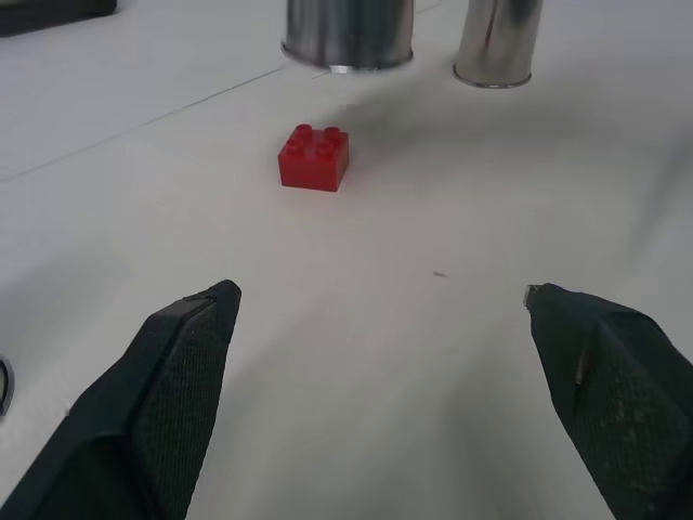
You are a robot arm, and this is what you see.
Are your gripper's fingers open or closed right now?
They're open, with a wide gap between them.
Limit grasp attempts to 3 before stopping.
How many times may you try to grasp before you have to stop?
I may try up to 3 times before stopping.
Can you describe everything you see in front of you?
I'm looking down at a white surface with a small red toy brick on it, studs facing up. Behind the brick are two shiny, silver, rounded metal objects, cut off by the top of the view. My two dark gripper fingers reach in from the lower left and right, and bits of other dark objects show at the left edge.
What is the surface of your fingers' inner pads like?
Dark, with a fine grid-like texture
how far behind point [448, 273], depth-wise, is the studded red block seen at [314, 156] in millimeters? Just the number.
38
